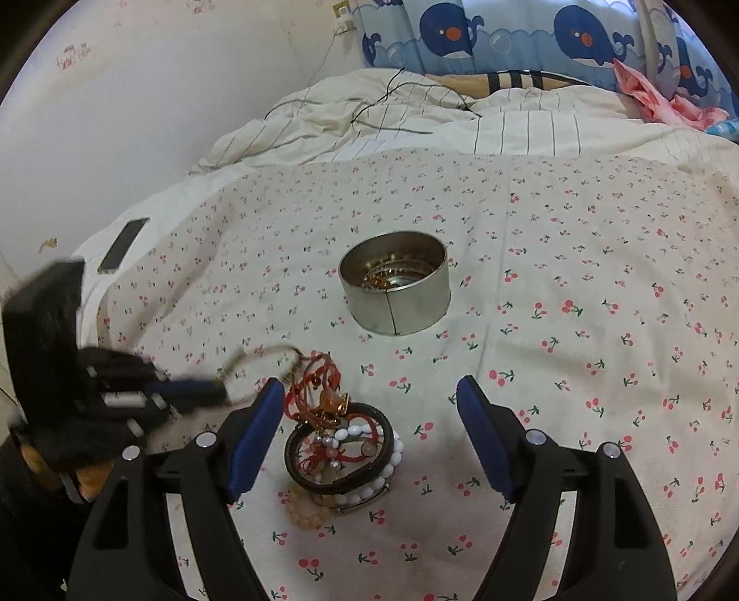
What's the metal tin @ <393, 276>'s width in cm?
8.7
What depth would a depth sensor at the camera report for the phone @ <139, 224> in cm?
43.8
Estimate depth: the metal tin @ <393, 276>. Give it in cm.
27.9
